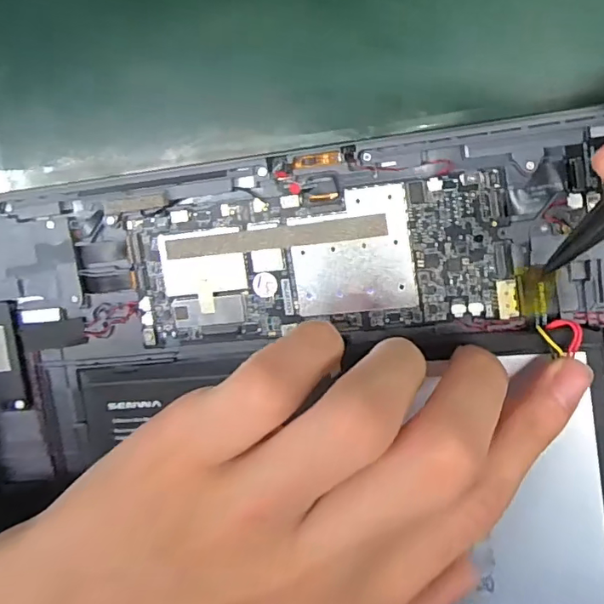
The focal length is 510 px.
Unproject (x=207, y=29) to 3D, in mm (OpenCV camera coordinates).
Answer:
(-72, -211, 378)

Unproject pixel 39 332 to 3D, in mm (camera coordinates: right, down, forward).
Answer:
(-91, 7, 207)

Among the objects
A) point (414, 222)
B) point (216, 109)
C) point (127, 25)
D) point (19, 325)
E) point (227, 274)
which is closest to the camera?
point (414, 222)

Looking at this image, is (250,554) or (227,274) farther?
(227,274)

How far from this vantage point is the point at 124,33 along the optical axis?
31.9 cm

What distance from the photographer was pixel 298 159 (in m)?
0.15

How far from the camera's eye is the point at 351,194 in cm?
15.3

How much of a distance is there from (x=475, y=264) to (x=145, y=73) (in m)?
0.29

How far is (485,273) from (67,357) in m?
0.15

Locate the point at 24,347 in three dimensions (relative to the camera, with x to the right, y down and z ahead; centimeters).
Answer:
(-9.6, 1.2, 20.8)

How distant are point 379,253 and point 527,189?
48 mm

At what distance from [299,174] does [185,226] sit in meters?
0.04

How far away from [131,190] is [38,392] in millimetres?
84

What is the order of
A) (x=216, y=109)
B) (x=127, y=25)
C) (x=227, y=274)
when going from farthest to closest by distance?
(x=216, y=109) → (x=127, y=25) → (x=227, y=274)

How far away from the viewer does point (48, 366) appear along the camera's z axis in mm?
209

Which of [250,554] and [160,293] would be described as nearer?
[250,554]

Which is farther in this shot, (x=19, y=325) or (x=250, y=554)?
(x=19, y=325)

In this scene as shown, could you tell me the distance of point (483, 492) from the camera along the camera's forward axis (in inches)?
5.24

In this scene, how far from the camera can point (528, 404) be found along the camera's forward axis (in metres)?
0.14

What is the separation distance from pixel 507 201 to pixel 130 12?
0.29m

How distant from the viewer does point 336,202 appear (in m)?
0.16

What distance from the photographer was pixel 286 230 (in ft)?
0.54

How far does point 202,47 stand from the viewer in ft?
1.25
